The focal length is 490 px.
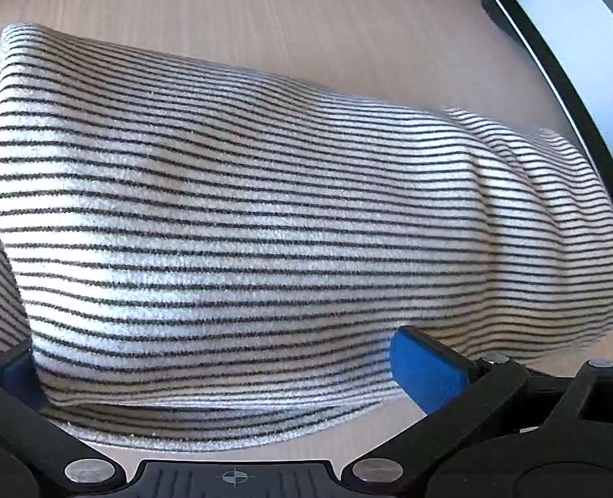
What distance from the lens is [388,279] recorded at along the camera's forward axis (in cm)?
13.8

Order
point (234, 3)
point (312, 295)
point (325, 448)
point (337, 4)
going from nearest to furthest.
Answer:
point (312, 295) → point (325, 448) → point (234, 3) → point (337, 4)

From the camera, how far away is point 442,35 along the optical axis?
39.2 cm

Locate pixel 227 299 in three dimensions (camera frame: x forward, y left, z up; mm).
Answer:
(112, 18, -12)

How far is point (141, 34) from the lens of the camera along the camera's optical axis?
22.7 cm

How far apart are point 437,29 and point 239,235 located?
361 millimetres

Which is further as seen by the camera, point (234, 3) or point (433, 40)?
point (433, 40)

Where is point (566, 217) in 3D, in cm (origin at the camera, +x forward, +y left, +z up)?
(21.1, -12.5, 1.3)

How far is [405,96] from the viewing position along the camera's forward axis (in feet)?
1.020

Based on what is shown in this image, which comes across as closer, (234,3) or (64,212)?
(64,212)

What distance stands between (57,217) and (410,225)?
0.327ft

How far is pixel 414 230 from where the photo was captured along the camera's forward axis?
14.7 centimetres

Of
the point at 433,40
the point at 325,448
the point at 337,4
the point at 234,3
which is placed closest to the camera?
the point at 325,448

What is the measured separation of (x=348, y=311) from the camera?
0.429ft

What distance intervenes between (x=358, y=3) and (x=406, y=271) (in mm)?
282

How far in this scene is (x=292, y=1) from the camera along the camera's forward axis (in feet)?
0.989

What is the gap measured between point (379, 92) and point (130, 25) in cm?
15.7

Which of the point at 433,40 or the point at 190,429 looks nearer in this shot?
the point at 190,429

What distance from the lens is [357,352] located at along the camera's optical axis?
134 millimetres

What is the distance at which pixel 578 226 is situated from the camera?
0.212 metres

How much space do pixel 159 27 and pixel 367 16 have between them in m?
0.176

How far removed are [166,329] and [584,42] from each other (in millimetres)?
469

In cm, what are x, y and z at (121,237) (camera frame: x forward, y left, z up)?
(9.9, 3.9, 0.2)
